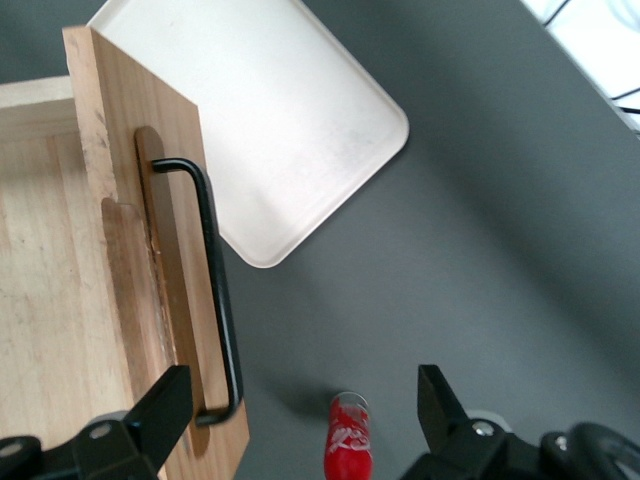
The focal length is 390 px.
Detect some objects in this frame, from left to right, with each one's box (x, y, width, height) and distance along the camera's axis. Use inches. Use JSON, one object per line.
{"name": "wooden drawer", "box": [0, 27, 248, 452], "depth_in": 12.0}
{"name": "white tray", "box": [89, 0, 320, 267], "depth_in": 19.1}
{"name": "red soda can", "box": [324, 392, 49, 88], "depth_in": 15.6}
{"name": "white tray", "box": [522, 0, 118, 129], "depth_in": 17.8}

